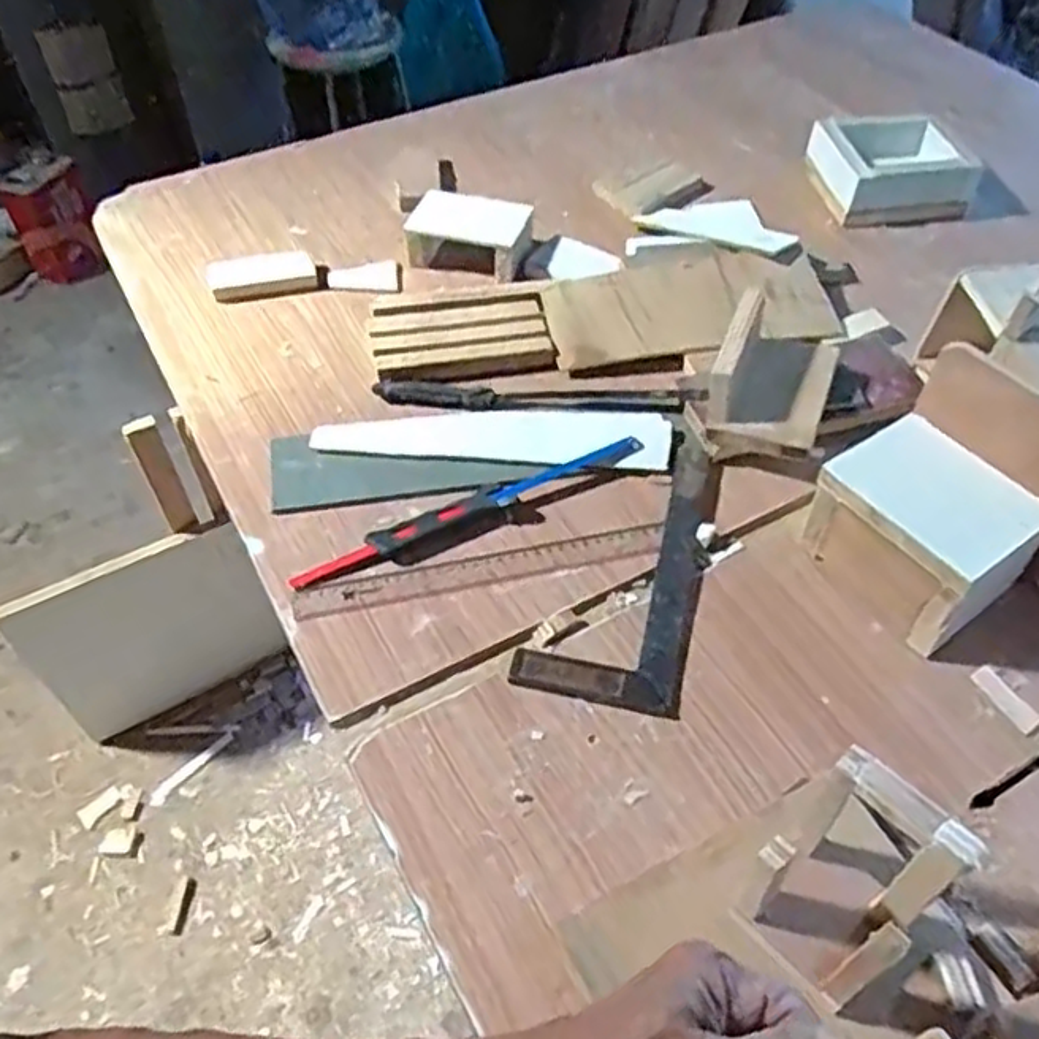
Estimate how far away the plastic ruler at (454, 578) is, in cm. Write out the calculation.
Edges: (290, 603), (659, 538)
Real size ≈ 29.2 cm
Size in pixels = √((659 − 290)² + (603 − 538)²) = 375 px
Focal length ≈ 900 px
Depth = focal length × real size / size in pixels = 900 × 29.2 / 375 = 70.1 cm
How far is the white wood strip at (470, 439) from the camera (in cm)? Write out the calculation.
Edges: (316, 427), (671, 448)
Real size ≈ 30.9 cm
Size in pixels = √((671 − 316)² + (448 − 427)²) = 356 px
Depth = focal length × real size / size in pixels = 900 × 30.9 / 356 = 78.1 cm
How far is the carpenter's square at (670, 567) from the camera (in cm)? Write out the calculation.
Edges: (688, 428), (625, 710)
Real size ≈ 22.8 cm
Size in pixels = √((688 − 625)² + (710 − 428)²) = 289 px
Depth = focal length × real size / size in pixels = 900 × 22.8 / 289 = 71.0 cm
